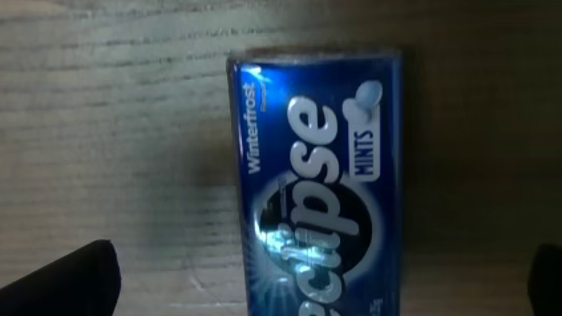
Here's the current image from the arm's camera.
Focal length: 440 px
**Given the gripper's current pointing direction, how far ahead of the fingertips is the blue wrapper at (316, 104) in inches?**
~0.4in

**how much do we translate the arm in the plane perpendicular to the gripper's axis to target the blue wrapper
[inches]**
left: 0.1in / up: 1.2in

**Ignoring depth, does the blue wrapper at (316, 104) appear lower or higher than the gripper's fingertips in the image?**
higher

